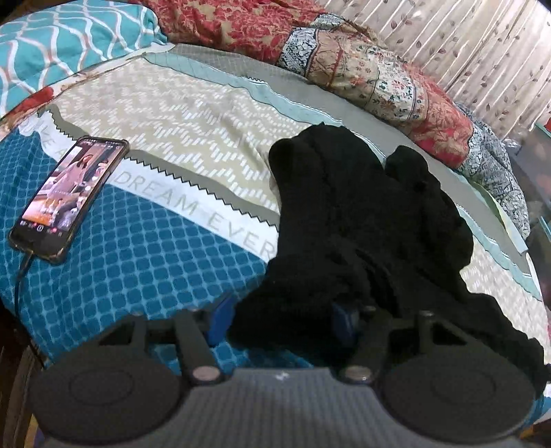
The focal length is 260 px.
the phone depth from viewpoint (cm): 17.2
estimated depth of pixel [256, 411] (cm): 4.6
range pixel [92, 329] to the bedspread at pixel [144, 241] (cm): 7.9
